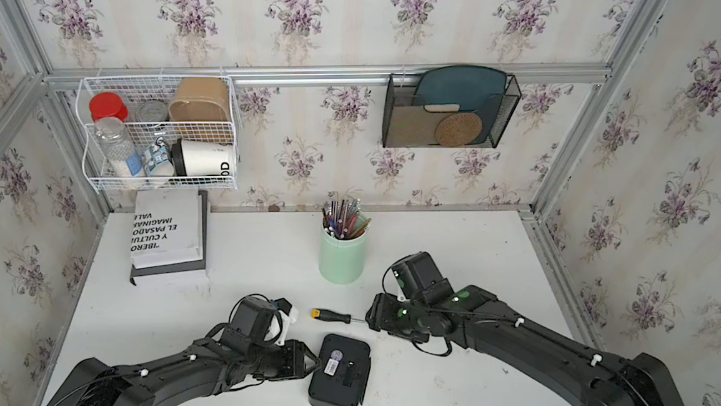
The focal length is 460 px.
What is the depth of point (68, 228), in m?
1.106
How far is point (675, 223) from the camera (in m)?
0.843
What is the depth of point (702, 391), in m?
0.778
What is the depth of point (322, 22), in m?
0.921
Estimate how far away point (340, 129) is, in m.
1.107
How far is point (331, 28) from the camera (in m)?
0.929
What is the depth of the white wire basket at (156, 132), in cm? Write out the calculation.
Real span ~ 23.5 cm
Edge pixels: (155, 76), (157, 189)
Span in pixels = sqrt((157 - 155)**2 + (189 - 76)**2) = 113 px
Distance = focal length * real span / span in pixels = 460 * 23.5 / 113 = 95.7 cm
